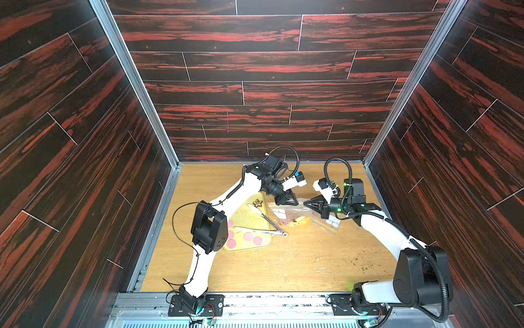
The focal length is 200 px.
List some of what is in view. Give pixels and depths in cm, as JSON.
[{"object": "metal tongs", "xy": [276, 231], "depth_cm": 91.1}]
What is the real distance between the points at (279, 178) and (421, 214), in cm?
62.7
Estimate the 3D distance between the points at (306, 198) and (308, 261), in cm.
28.3
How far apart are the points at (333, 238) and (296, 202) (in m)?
0.29
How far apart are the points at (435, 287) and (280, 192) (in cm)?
48.3
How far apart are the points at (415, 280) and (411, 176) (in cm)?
62.3
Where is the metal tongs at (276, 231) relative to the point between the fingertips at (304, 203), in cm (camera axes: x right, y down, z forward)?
-10.4, 13.7, 9.4
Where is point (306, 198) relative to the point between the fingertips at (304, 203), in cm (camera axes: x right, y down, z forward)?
0.3, -2.1, -2.1
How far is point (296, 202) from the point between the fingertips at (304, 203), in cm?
3.5
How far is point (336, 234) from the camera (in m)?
0.93
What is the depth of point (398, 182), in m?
0.96
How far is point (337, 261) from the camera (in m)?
0.86
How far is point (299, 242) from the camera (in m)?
0.90
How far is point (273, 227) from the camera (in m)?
0.94
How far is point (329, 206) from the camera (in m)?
0.74
